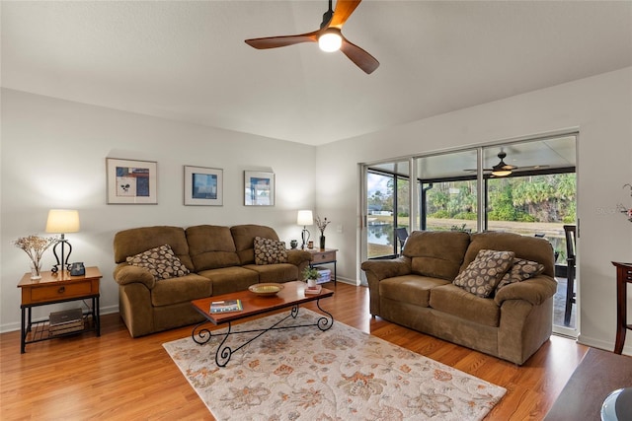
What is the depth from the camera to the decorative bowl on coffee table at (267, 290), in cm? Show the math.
Edges: (248, 288), (283, 288)
Real span across the view: about 35.7 cm
Span in pixels = 283 - 248 = 35 px
Focal length: about 300 px
Depth = focal length * real span / span in pixels = 300 * 35.7 / 35 = 306.0 cm
